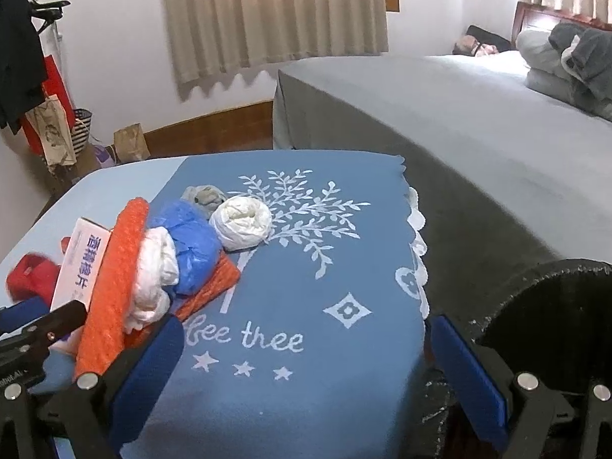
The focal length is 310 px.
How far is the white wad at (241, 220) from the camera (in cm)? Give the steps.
True size ≈ 4.9 cm
Opposite edges: (229, 198), (256, 245)
Size in pixels = √((256 - 229)² + (245 - 198)²) = 54 px
Distance = focal length · true size / size in pixels = 310 · 4.9 / 54 = 28.1 cm
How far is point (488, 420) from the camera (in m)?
0.061
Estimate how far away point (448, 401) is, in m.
0.137
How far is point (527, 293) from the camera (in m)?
0.188
